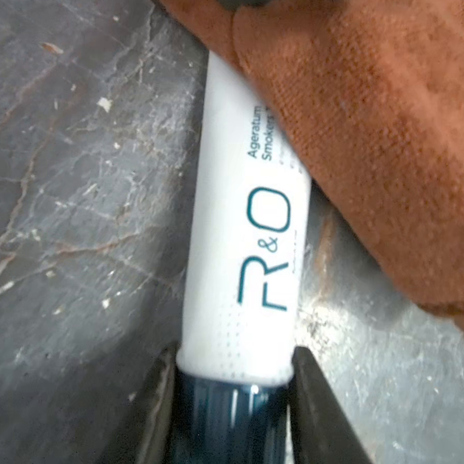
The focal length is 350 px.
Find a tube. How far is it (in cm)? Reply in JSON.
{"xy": [253, 178], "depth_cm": 9.7}
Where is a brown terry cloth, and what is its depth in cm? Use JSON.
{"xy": [411, 92], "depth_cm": 9.6}
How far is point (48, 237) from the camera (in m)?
0.100
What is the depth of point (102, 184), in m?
0.108
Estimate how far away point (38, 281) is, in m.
0.097
